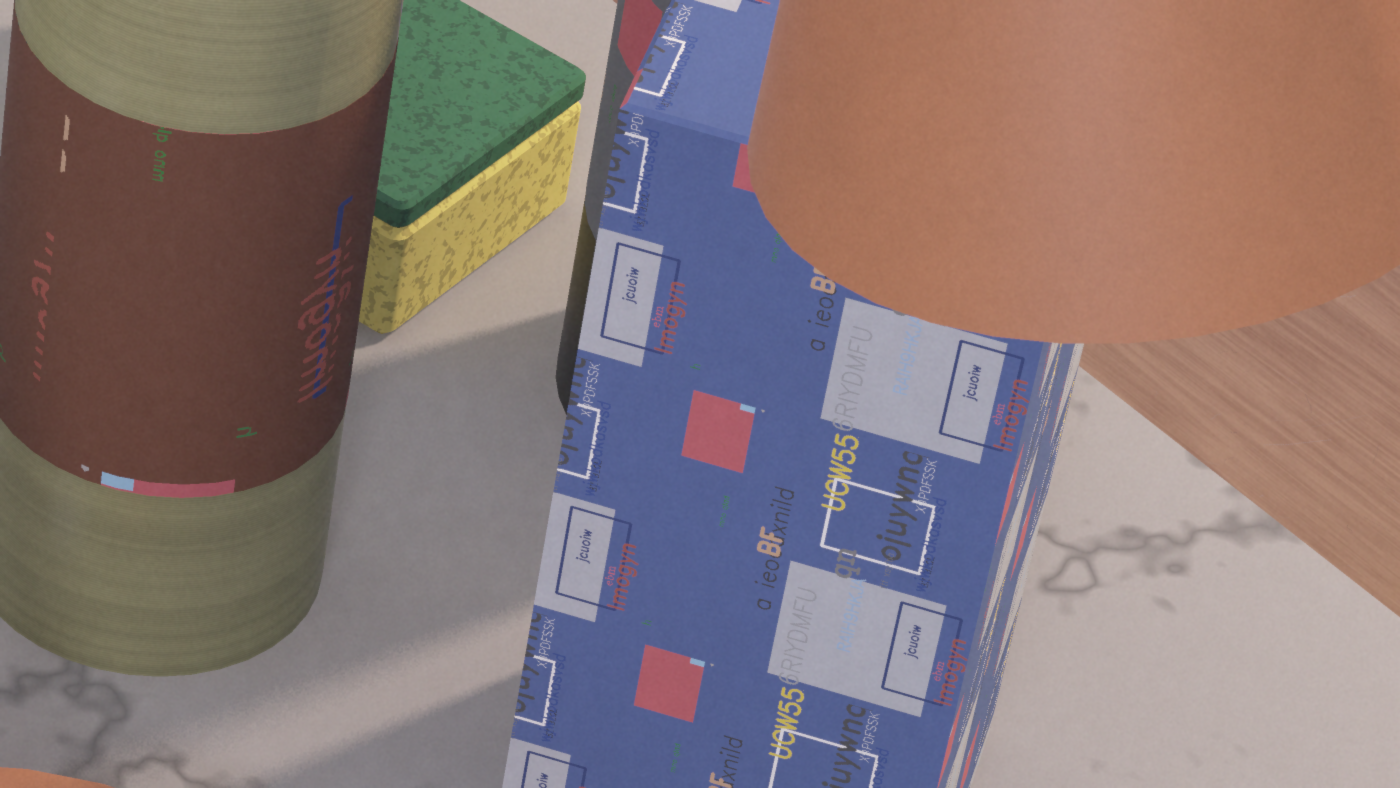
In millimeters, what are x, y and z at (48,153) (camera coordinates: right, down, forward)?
(-101, -37, 937)

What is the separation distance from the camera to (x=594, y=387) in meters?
0.871

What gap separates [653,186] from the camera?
0.845 m

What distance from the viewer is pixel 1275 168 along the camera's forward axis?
2.230 feet

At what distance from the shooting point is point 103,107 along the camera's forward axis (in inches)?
36.35

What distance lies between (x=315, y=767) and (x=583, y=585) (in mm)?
107

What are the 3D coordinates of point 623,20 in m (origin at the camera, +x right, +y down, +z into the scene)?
(-0.013, -0.062, 1.010)

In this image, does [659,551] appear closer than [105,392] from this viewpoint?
Yes

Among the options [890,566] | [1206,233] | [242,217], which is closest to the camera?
[1206,233]

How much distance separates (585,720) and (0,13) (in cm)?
26.9

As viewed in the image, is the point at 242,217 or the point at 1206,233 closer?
the point at 1206,233

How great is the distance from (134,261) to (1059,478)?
0.201 metres

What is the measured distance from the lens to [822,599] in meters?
0.884

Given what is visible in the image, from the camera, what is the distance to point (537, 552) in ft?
3.390

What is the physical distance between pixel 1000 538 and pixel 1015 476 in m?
0.012

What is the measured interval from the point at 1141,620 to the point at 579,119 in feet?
0.515

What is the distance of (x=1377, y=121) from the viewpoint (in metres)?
0.686

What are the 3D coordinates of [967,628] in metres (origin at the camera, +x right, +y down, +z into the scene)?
(0.039, 0.034, 0.880)

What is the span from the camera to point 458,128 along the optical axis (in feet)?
3.501

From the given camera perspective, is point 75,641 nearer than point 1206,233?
No

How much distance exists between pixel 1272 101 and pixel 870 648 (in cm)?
22.5

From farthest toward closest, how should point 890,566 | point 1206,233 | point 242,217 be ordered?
point 242,217, point 890,566, point 1206,233

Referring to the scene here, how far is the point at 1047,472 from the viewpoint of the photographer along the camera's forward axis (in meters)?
0.959
